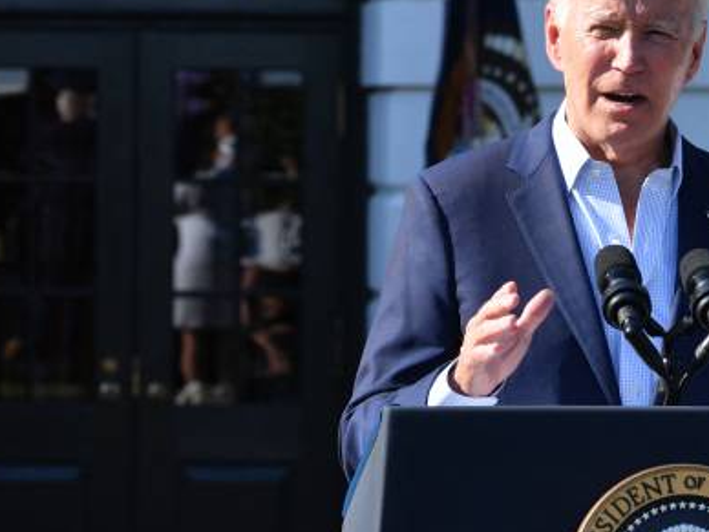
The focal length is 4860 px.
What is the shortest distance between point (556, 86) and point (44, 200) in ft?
6.47

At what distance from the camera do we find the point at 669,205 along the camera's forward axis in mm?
5871

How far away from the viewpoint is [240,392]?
56.4 ft

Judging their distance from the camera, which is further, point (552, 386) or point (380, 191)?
point (380, 191)

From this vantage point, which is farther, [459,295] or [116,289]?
[116,289]

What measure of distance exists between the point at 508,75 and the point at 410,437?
10.2 meters

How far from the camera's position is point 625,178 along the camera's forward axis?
19.3ft

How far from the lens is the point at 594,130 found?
18.8 ft

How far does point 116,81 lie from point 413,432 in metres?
12.2

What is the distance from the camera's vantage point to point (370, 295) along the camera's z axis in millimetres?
16960

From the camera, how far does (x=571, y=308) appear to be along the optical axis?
18.5ft

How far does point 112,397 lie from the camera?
1704 cm

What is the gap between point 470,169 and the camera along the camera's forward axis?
19.4 feet

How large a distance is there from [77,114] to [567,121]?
11.2 m

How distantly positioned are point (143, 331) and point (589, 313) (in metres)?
11.4

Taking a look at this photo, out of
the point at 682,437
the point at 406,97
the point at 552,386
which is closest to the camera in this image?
the point at 682,437

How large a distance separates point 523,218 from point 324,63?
37.1 ft

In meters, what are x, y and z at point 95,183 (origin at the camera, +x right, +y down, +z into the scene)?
(-0.90, -0.29, 16.95)

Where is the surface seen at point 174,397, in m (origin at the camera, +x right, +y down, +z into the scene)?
(-0.63, 0.46, 17.12)

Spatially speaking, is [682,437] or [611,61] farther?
[611,61]

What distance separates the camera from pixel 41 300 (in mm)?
17062

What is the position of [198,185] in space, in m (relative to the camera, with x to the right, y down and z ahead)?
(-0.55, -0.28, 17.06)

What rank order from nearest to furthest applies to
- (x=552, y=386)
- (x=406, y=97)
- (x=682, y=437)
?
(x=682, y=437), (x=552, y=386), (x=406, y=97)
